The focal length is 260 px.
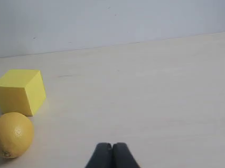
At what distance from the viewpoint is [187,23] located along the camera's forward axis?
676mm

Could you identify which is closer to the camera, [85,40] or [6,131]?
[6,131]

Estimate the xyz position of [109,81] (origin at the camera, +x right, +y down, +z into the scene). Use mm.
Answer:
(-6, -4, 525)

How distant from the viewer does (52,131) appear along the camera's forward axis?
16.03 inches

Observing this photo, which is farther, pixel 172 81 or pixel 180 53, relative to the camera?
pixel 180 53

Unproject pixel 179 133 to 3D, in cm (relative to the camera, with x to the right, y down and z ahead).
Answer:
(9.8, 7.4, 38.4)

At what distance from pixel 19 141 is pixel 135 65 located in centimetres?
31.8

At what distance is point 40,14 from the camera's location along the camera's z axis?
0.62m

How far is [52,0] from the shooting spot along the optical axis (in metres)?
0.60

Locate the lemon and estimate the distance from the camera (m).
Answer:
(10, 134), 0.335 m

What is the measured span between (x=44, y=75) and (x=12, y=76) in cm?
12.5

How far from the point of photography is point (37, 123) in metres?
0.43

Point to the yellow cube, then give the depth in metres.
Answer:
[19, 91], 0.422 metres

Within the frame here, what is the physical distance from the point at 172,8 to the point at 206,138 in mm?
381

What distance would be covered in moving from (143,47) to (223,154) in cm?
36.9

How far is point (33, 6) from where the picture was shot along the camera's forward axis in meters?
0.61

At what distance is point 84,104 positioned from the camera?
464 millimetres

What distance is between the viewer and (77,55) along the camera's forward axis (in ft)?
2.12

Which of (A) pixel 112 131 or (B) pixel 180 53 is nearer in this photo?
(A) pixel 112 131
